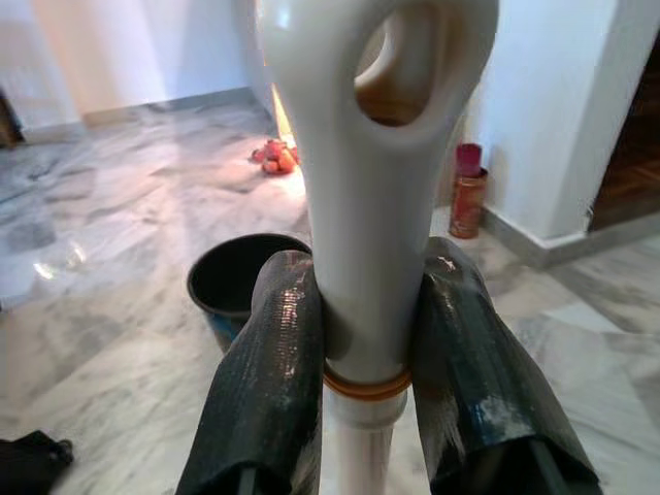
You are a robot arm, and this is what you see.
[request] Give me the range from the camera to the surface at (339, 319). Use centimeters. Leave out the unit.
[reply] 7.9
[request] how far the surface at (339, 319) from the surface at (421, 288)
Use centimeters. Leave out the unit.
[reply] 1.7
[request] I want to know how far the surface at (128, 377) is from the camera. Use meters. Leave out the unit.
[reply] 1.029
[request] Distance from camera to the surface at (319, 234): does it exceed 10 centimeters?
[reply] no
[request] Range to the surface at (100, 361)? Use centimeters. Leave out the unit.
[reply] 107.8
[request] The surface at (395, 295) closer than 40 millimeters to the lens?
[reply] no
